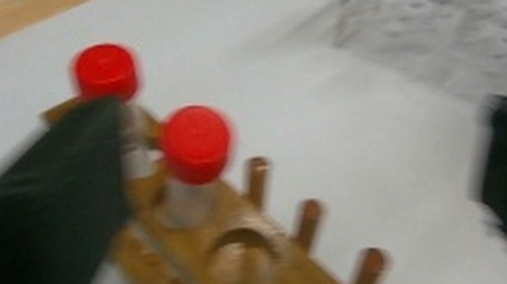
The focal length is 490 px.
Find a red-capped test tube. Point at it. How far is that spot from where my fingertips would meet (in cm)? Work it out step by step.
Where the fingertips would meet: pixel (300, 141), depth ≈ 11.4 cm
Red-capped test tube: pixel (197, 134), depth ≈ 13.7 cm
Forward = object depth - fingertip depth = 13.7 - 11.4 = 2.3 cm
Right of the fingertips ≈ -2.7 cm
Down from the fingertips ≈ 0.0 cm
Total distance = sqrt(forward^2 + right^2 + down^2) = sqrt(2.3^2 + (-2.7)^2 + 0.0^2) = 3.5 cm
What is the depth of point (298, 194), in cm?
28.4
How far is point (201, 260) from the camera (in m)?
0.159
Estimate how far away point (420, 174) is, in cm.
29.8
